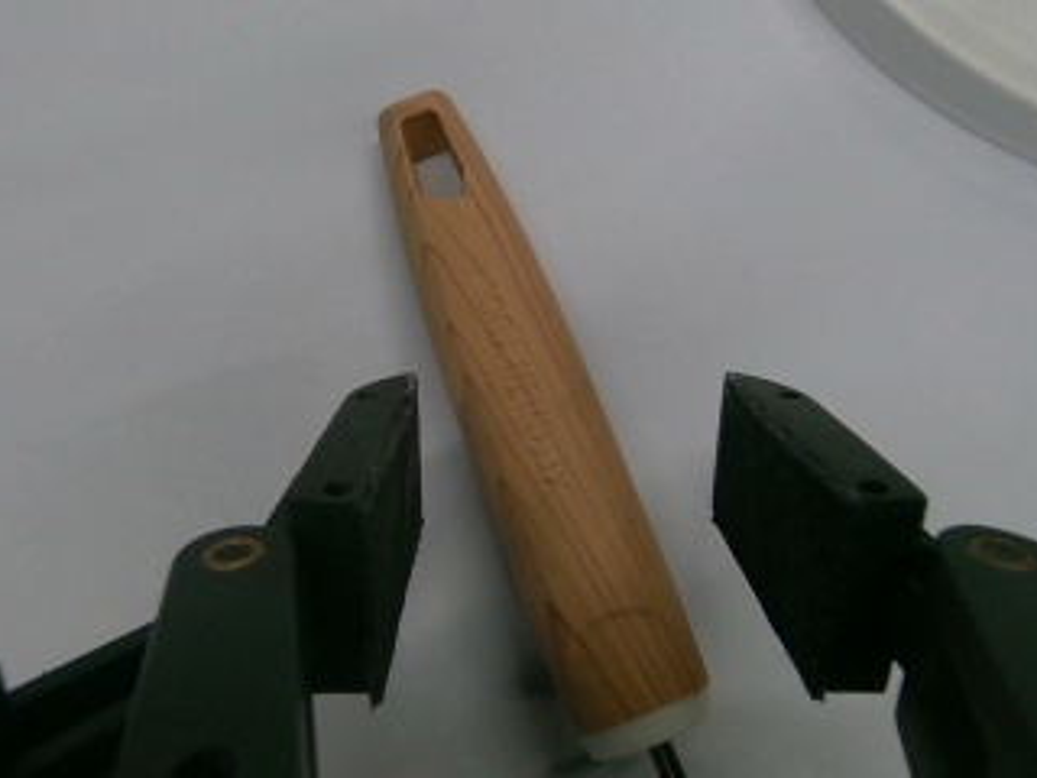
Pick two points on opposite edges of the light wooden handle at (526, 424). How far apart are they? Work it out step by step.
True size ≈ 2.2 cm
Edges: (470, 447), (596, 396)
Size in the image = √((596 - 470)² + (447 - 396)²) = 136 px
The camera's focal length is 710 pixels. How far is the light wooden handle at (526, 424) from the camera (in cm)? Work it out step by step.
Distance from the camera = focal length · true size / size in the image = 710 · 2.2 / 136 = 11.5 cm
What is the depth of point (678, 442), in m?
0.133
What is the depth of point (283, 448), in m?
0.129
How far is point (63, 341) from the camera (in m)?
0.133
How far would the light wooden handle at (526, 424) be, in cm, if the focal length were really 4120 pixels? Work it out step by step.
Distance from the camera = focal length · true size / size in the image = 4120 · 2.2 / 136 = 66.6 cm
